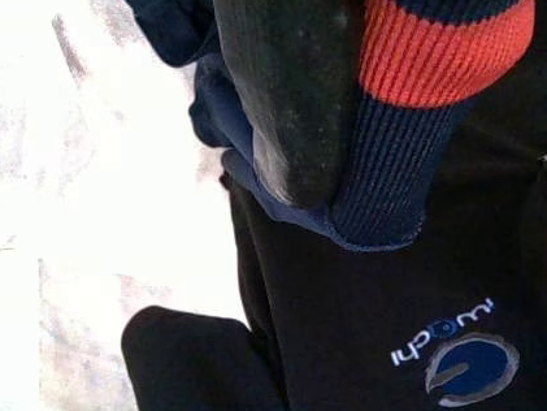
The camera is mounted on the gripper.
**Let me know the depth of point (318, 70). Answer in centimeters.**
The depth is 6.0 cm.

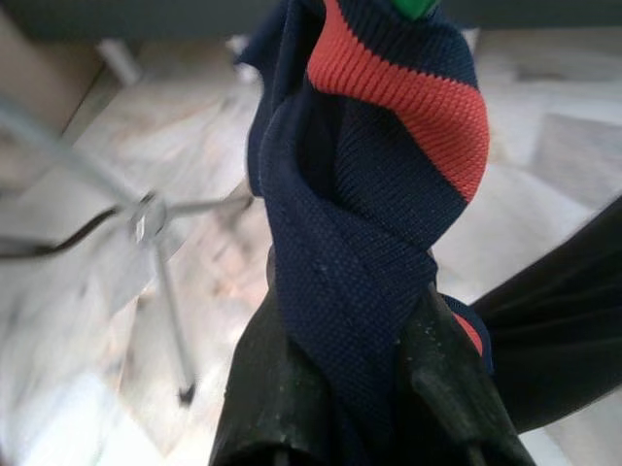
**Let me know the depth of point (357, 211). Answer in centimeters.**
The depth is 6.3 cm.

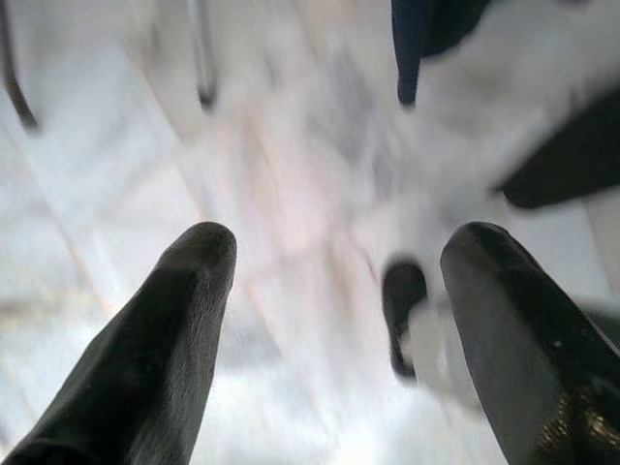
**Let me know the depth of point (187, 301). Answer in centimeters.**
The depth is 6.9 cm.

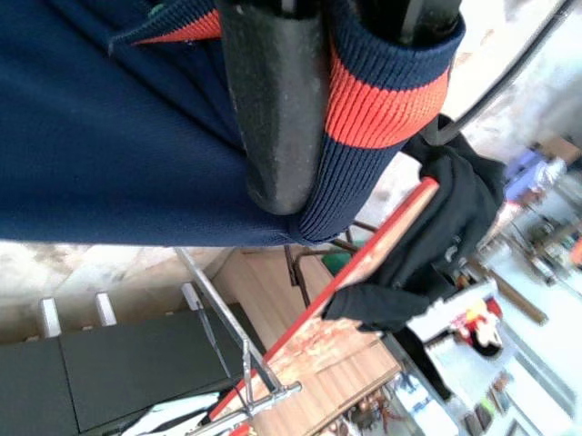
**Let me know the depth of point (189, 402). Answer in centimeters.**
The depth is 117.5 cm.

